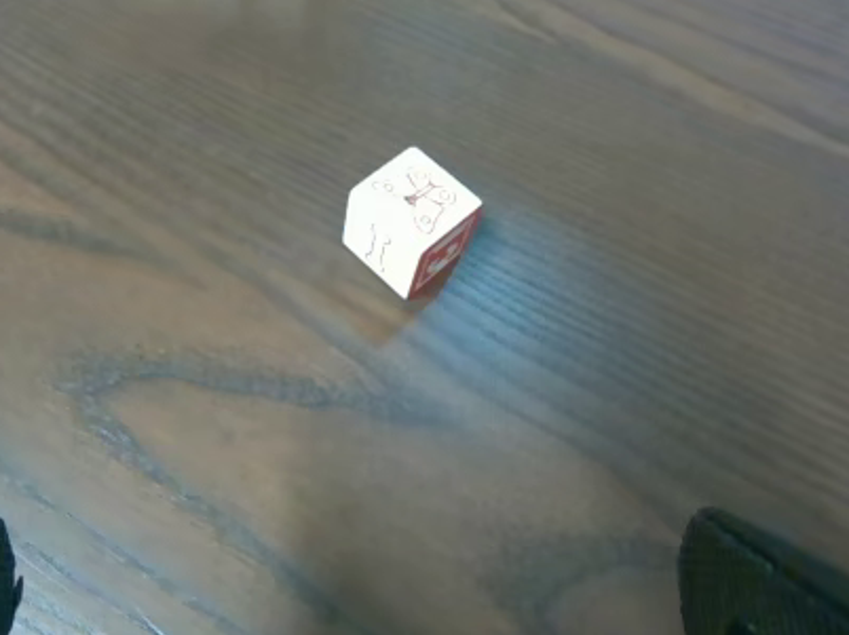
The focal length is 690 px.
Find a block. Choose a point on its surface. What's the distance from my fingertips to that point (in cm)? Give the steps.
Where the fingertips would meet: at (334, 566), depth ≈ 9.5 cm
Block: at (414, 212), depth ≈ 20.8 cm
Ahead = object depth - fingertip depth = 20.8 - 9.5 = 11.3 cm
Right of the fingertips ≈ 2.4 cm
Down from the fingertips ≈ -6.6 cm
Distance = sqrt(ahead^2 + right^2 + down^2) = sqrt(11.3^2 + 2.4^2 + (-6.6)^2) = 13.3 cm
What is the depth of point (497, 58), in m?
0.286
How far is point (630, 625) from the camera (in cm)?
18.5
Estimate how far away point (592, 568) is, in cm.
19.1
